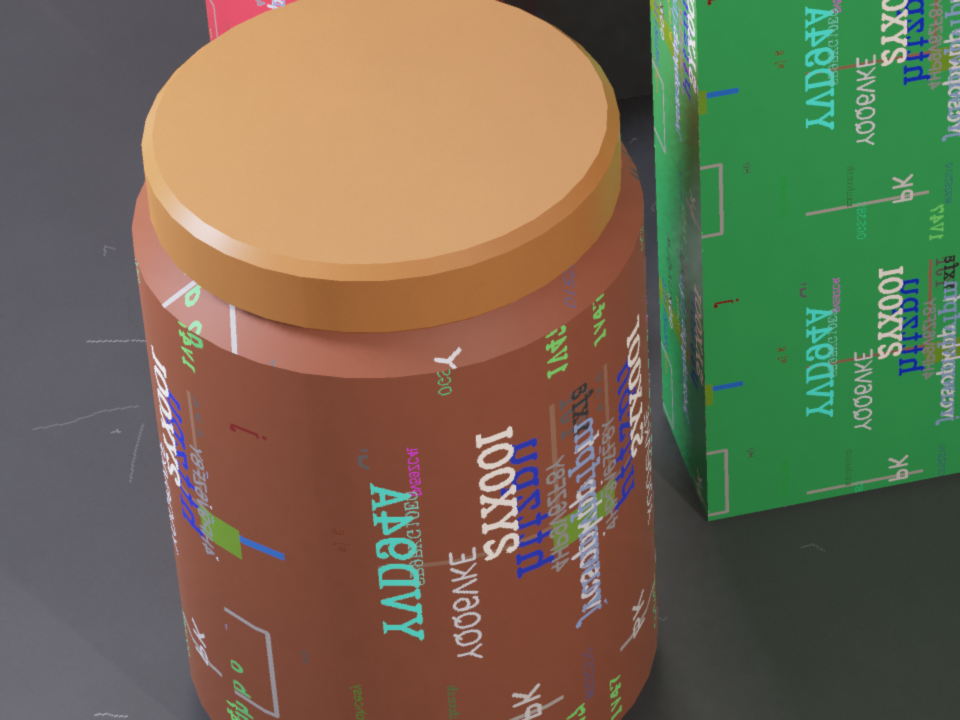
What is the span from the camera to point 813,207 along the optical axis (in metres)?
0.794

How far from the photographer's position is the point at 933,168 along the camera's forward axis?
0.794m

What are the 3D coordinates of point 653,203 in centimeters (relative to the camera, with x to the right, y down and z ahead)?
(3.7, -3.4, 91.7)

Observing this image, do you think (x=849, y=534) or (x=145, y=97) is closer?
(x=849, y=534)

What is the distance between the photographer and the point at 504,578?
746 mm

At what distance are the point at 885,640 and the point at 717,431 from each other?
52 millimetres

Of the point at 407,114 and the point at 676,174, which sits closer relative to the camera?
the point at 407,114

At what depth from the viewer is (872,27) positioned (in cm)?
77.0

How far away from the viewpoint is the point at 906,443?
2.748ft

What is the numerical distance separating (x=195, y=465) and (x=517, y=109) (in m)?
0.085

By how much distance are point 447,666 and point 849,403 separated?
0.115 meters

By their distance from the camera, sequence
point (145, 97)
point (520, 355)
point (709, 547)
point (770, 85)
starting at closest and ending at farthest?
point (520, 355) < point (770, 85) < point (709, 547) < point (145, 97)

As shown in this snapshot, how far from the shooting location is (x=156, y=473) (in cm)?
85.9

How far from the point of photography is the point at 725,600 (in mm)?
823

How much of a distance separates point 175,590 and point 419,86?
0.141 metres

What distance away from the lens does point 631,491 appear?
76.3 cm

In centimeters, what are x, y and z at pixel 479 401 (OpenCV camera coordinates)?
(0.0, 0.7, 71.8)
